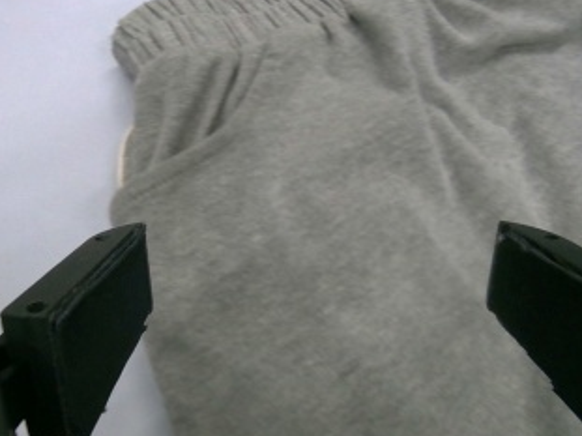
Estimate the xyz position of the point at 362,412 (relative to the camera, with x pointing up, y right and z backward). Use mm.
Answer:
(-67, 24, -140)

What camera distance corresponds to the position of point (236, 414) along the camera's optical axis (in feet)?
0.424

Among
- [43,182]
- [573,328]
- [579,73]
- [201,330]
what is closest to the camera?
[573,328]

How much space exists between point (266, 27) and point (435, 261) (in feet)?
0.448

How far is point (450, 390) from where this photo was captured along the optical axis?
14.9 cm

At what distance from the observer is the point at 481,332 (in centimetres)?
15.8

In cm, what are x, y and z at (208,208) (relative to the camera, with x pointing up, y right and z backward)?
(0.4, -3.2, -15.9)

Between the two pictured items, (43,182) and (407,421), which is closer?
(407,421)

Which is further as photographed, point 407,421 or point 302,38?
point 302,38

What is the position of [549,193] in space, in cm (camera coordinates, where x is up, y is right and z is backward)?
(1.2, 12.2, -19.5)

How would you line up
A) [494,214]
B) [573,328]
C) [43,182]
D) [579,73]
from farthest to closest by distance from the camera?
[579,73]
[494,214]
[43,182]
[573,328]

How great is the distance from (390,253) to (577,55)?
0.183m

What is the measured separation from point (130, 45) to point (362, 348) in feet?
0.551

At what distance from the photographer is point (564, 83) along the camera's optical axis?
22.9 centimetres

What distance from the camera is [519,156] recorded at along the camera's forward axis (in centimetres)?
20.3

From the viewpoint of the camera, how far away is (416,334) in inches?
6.15

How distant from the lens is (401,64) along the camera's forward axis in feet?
0.664

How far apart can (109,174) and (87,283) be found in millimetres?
112

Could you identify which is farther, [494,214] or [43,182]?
[494,214]

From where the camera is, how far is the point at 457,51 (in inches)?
8.93

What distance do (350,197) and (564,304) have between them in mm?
107

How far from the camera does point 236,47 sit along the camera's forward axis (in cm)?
18.6
